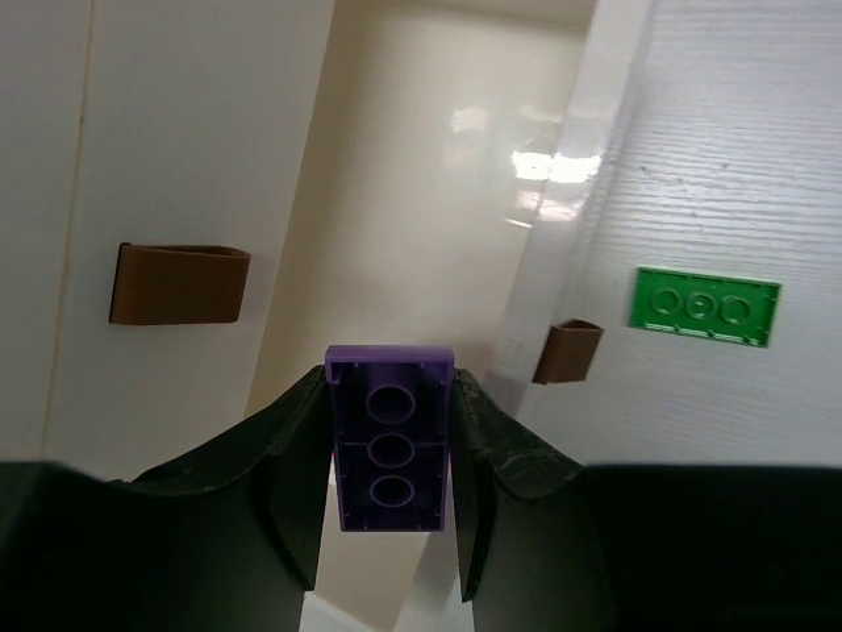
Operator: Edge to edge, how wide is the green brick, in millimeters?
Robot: 32
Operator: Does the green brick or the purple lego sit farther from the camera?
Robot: green brick
